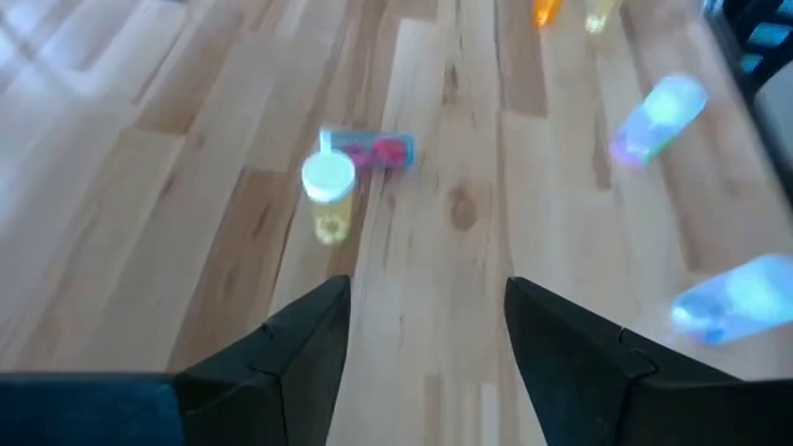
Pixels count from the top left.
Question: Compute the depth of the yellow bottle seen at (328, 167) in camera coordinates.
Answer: Close to 8.1 in.

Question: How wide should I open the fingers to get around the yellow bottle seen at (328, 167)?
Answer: The yellow bottle seen at (328, 167): about 0.9 in.

